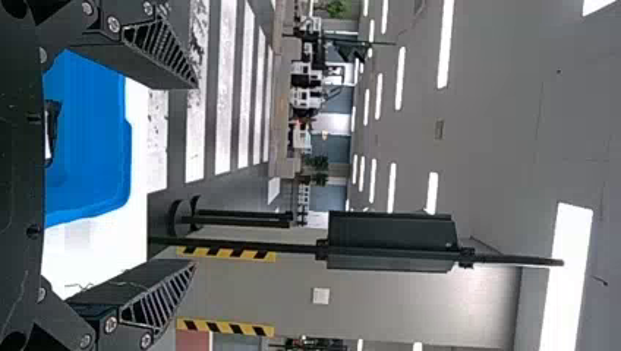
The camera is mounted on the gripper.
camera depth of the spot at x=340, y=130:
12.855 m
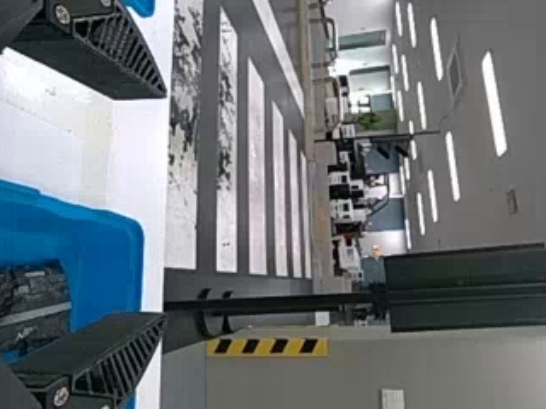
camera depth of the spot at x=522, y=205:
3.727 m
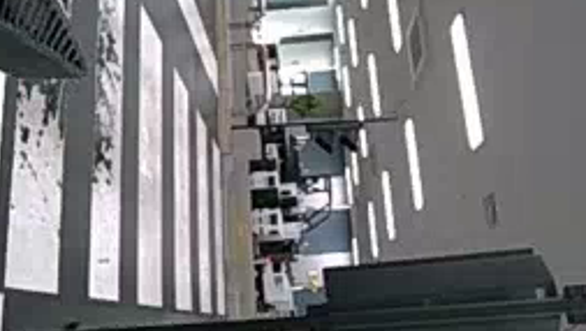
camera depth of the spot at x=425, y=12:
6.345 m
